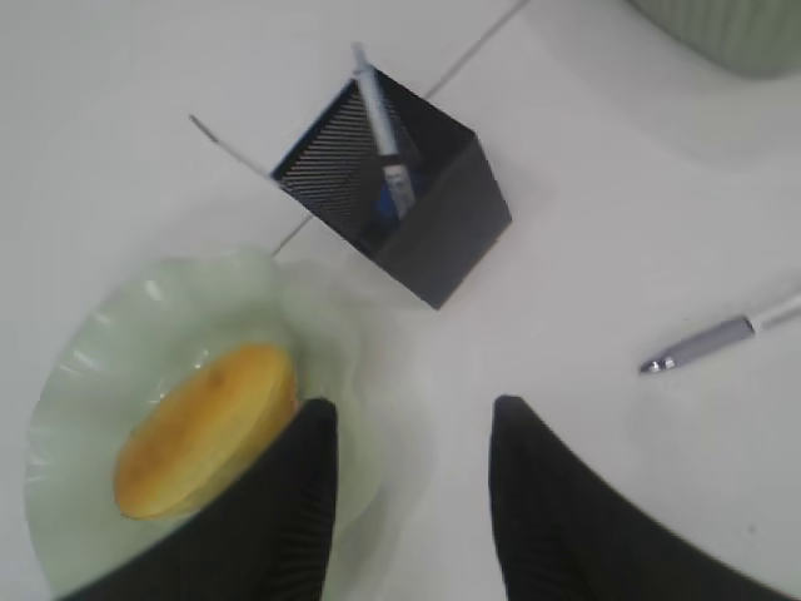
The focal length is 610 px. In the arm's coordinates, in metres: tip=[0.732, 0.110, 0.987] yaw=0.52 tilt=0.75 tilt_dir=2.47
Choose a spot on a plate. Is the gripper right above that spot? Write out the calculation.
Plate: at (75, 413)
Going straight down, the gripper lands at: (540, 468)
Gap right in the image ~ -0.260 m
Gap up in the image ~ 0.029 m
Image right, in the arm's axes = (cos(yaw), sin(yaw)) = (cos(0.52), sin(0.52)) = (0.868, 0.497)
Image up, in the arm's axes = (-sin(yaw), cos(yaw)) = (-0.497, 0.868)
Move = gap right * image right + gap up * image up = -0.260 * (0.868, 0.497) + 0.029 * (-0.497, 0.868) = (-0.240, -0.104) m
Target = tip + move = (0.732, 0.110) + (-0.240, -0.104) = (0.492, 0.006) m
Distance to move = sqrt((-0.240)**2 + (-0.104)**2) = 0.262 m
Lined up (within 0.02 m)? 0.262 >= 0.02, so no
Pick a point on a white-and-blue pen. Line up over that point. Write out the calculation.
White-and-blue pen: at (382, 150)
Going straight down, the gripper lands at: (540, 468)
Gap right in the image ~ -0.057 m
Gap up in the image ~ 0.146 m
Image right, in the arm's axes = (cos(yaw), sin(yaw)) = (cos(0.52), sin(0.52)) = (0.868, 0.497)
Image up, in the arm's axes = (-sin(yaw), cos(yaw)) = (-0.497, 0.868)
Move = gap right * image right + gap up * image up = -0.057 * (0.868, 0.497) + 0.146 * (-0.497, 0.868) = (-0.122, 0.098) m
Target = tip + move = (0.732, 0.110) + (-0.122, 0.098) = (0.610, 0.208) m
Distance to move = sqrt((-0.122)**2 + 0.098**2) = 0.156 m
Lined up already (within 0.02 m)? 0.156 >= 0.02, so no
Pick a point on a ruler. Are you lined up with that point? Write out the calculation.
Ruler: at (233, 147)
Going straight down, the gripper lands at: (540, 468)
Gap right in the image ~ -0.200 m
Gap up in the image ~ 0.216 m
Image right, in the arm's axes = (cos(yaw), sin(yaw)) = (cos(0.52), sin(0.52)) = (0.868, 0.497)
Image up, in the arm's axes = (-sin(yaw), cos(yaw)) = (-0.497, 0.868)
Move = gap right * image right + gap up * image up = -0.200 * (0.868, 0.497) + 0.216 * (-0.497, 0.868) = (-0.281, 0.088) m
Target = tip + move = (0.732, 0.110) + (-0.281, 0.088) = (0.451, 0.198) m
Distance to move = sqrt((-0.281)**2 + 0.088**2) = 0.294 m
Lined up (within 0.02 m)? 0.294 >= 0.02, so no
